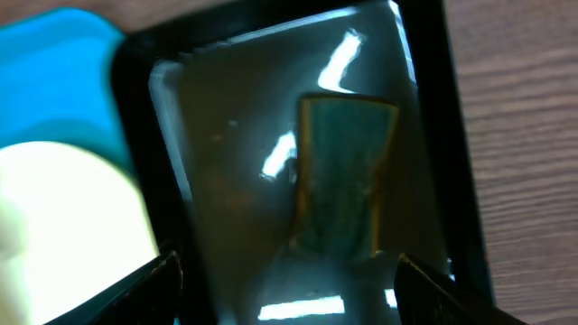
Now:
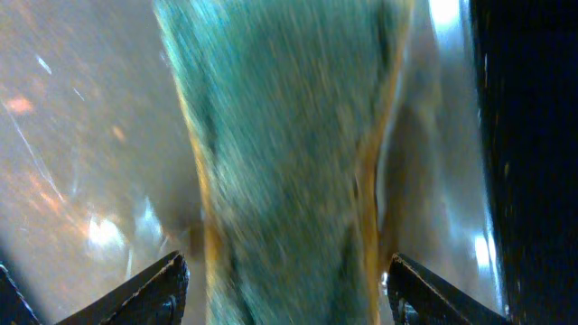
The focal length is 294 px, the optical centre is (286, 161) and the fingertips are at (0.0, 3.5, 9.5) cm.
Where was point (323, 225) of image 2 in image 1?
[356, 193]
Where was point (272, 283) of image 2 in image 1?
[332, 215]
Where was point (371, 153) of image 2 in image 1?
[377, 167]
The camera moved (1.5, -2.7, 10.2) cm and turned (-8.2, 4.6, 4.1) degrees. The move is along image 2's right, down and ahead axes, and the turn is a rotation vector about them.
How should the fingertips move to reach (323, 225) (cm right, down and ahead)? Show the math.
Same point in image 1: (356, 193)
Lens distortion: small
Corrected for the turn = (356, 193) rotated by (8.2, -4.6, -4.1) degrees = (332, 146)
Disparity in y = 146 - 225 = -79 px
Pixels from centre = 146 - 161 = -15 px
Depth = (focal length * move down - pixels from centre * move ahead) / disparity = (294 * (-2.7) - (-15) * 10.2) / (-79) = (-793.8 - (-153)) / (-79) = -640.8 / (-79) = 8.1 cm
Right of the camera = (x - centre x) * depth / focal length = (323 - 286) * 8.1 / 294 = 1.0 cm
Down from the camera = (y - centre y) * depth / focal length = (225 - 161) * 8.1 / 294 = 1.8 cm
From the fingertips = (right, down, depth) - fingertips = (1.0, 1.8, 8.1) - (0.0, 3.5, 9.5) = (1.0, -1.7, -1.4) cm
Between the fingers? no
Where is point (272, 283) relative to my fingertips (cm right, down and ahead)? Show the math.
Same point in image 1: (332, 215)
Lens distortion: small
Corrected for the turn = (332, 215) rotated by (8.2, -4.6, -4.1) degrees = (310, 170)
Disparity in y = 170 - 283 = -113 px
Pixels from centre = 170 - 161 = 9 px
Depth = (focal length * move down - pixels from centre * move ahead) / disparity = (294 * (-2.7) - 9 * 10.2) / (-113) = (-793.8 - 91.8) / (-113) = -885.6 / (-113) = 7.8 cm
Right of the camera = (x - centre x) * depth / focal length = (272 - 286) * 7.8 / 294 = -0.4 cm
Down from the camera = (y - centre y) * depth / focal length = (283 - 161) * 7.8 / 294 = 3.2 cm
From the fingertips = (right, down, depth) - fingertips = (-0.4, 3.2, 7.8) - (0.0, 3.5, 9.5) = (-0.4, -0.3, -1.7) cm
Between the fingers? yes
